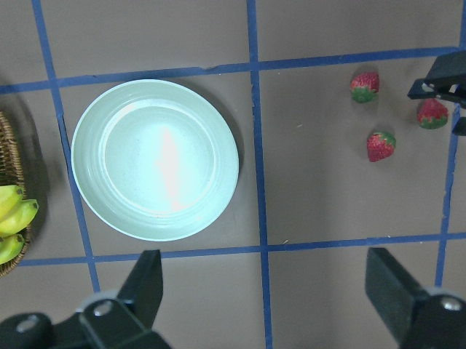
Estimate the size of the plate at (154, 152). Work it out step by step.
Real size ≈ 19.7 cm
Edge pixels: (71, 160), (237, 160)
Size in pixels = 237 − 71 = 166 px
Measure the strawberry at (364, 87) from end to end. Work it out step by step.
Real size ≈ 3.2 cm
Edge pixels: (364, 73), (364, 102)
Size in pixels = 102 − 73 = 29 px
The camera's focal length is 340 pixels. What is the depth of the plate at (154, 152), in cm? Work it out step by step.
Depth = focal length × real size / size in pixels = 340 × 19.7 / 166 = 40.3 cm
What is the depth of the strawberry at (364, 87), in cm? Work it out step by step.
Depth = focal length × real size / size in pixels = 340 × 3.2 / 29 = 37.5 cm
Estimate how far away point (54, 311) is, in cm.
49.2
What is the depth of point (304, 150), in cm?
42.1
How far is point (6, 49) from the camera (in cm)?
39.1
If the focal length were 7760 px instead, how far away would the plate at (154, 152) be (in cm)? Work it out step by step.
Depth = focal length × real size / size in pixels = 7760 × 19.7 / 166 = 920.9 cm
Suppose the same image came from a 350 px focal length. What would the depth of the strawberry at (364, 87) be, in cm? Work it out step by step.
Depth = focal length × real size / size in pixels = 350 × 3.2 / 29 = 38.6 cm
